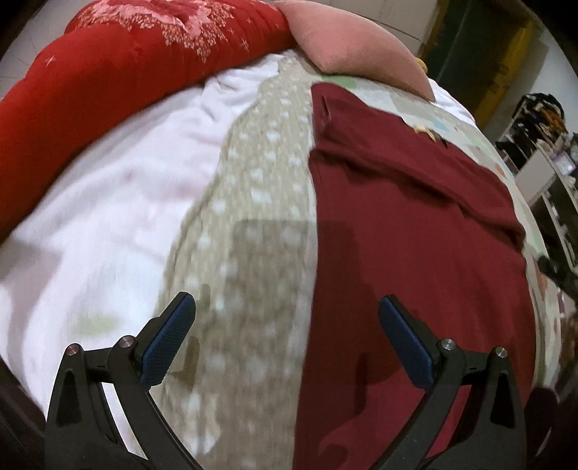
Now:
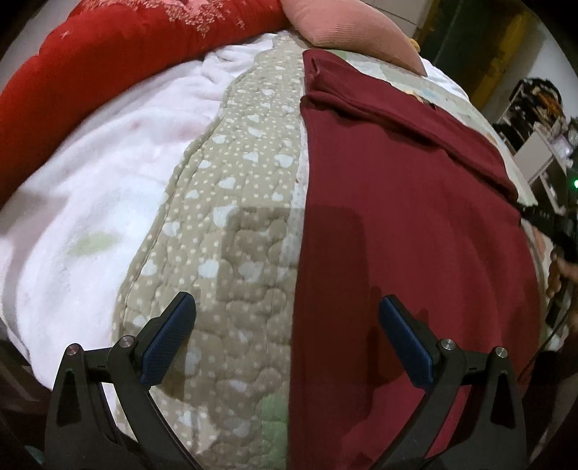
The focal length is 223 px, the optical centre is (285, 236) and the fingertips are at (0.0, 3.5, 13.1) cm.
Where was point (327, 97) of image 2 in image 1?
[339, 149]
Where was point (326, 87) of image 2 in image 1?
[337, 137]
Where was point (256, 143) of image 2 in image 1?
[260, 215]
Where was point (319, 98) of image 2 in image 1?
[330, 151]
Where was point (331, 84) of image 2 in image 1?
[343, 132]
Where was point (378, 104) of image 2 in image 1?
[392, 154]
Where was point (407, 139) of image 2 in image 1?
[421, 195]
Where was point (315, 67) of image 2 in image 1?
[326, 109]
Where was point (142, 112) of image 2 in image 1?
[135, 161]
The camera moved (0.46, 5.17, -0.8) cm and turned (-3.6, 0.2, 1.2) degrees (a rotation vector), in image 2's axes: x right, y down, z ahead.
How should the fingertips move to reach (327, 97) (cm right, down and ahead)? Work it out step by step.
Match in image 1: (339, 149)
Lens distortion: too large to triangulate
Depth by eye ~ 20.1 cm
Right of the camera ~ 4.5 cm
Down from the camera ~ -14.9 cm
From the fingertips = (right, down, depth) - fingertips = (4.5, -14.9, 20.1) - (0.0, 3.5, 13.1) = (4.5, -18.4, 7.0) cm
Between the fingers? no
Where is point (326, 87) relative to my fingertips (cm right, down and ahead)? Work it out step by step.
Match in image 1: (337, 137)
Lens distortion: too large to triangulate
Depth by eye ~ 20.2 cm
Right of the camera ~ 4.4 cm
Down from the camera ~ -16.4 cm
From the fingertips = (right, down, depth) - fingertips = (4.4, -16.4, 20.2) - (0.0, 3.5, 13.1) = (4.4, -19.9, 7.1) cm
Between the fingers? no
